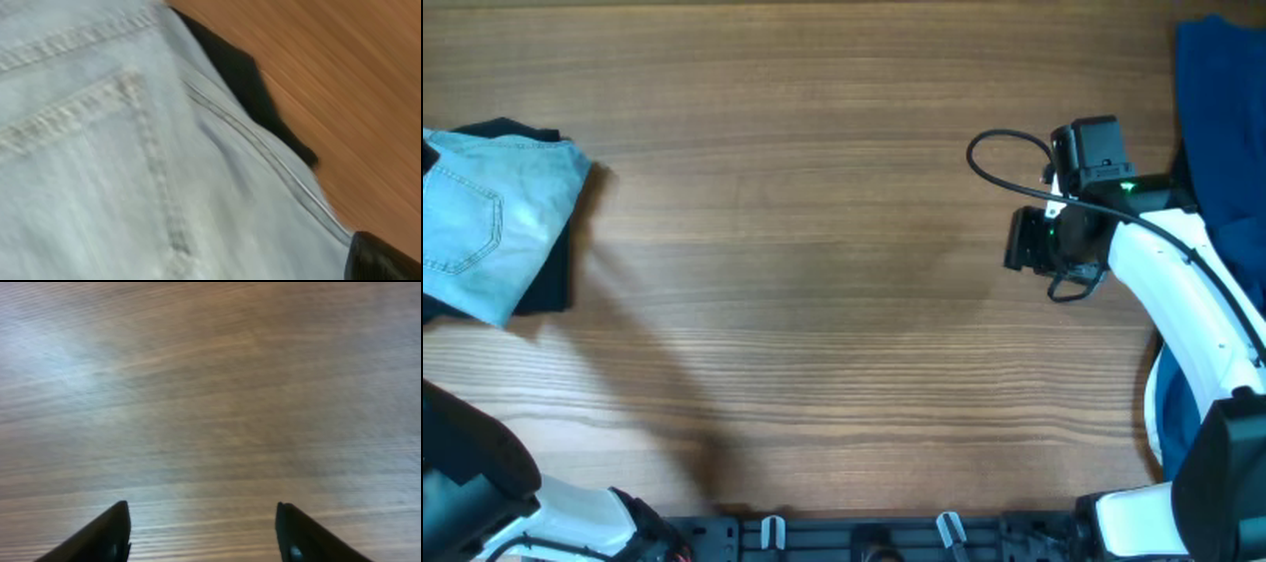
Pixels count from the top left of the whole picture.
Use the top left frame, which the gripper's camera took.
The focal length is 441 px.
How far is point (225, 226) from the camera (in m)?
0.304
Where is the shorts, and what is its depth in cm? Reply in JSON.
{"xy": [33, 165], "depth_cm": 27.7}
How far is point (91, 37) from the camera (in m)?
0.304
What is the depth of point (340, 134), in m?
0.358
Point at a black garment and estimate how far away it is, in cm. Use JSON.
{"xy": [241, 84], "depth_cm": 33.9}
